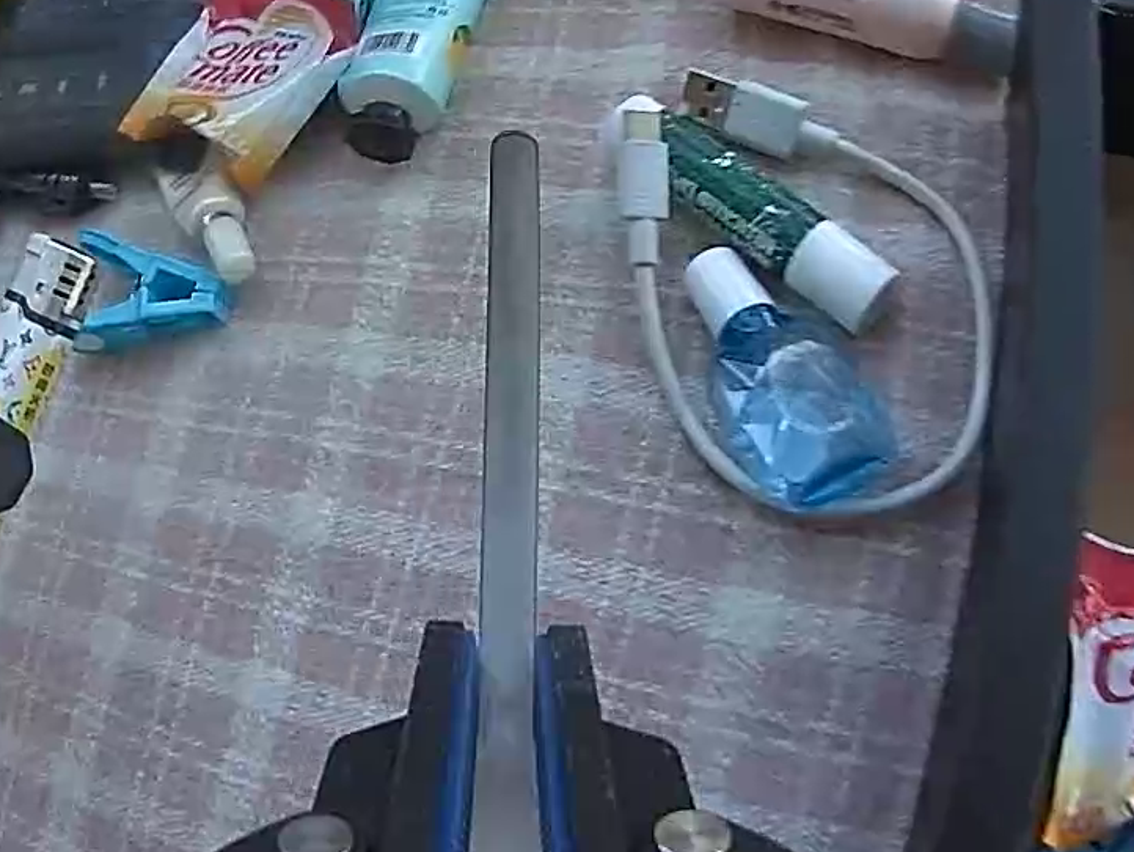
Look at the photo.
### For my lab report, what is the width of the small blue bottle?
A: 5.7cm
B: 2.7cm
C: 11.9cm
B: 2.7cm

